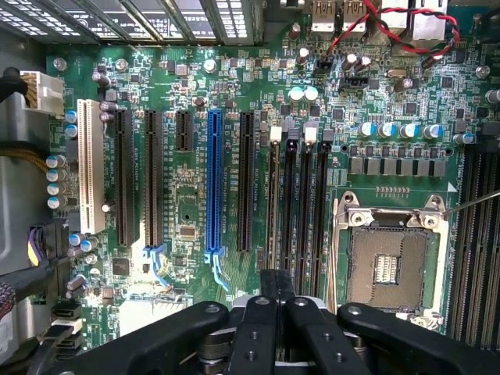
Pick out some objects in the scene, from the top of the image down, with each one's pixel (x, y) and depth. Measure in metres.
white power connector: [49, 90]; 0.183 m
black cable: [21, 145]; 0.187 m
green motherboard: [223, 166]; 0.201 m
black cable: [38, 236]; 0.183 m
black cable: [16, 286]; 0.145 m
black cable: [55, 334]; 0.203 m

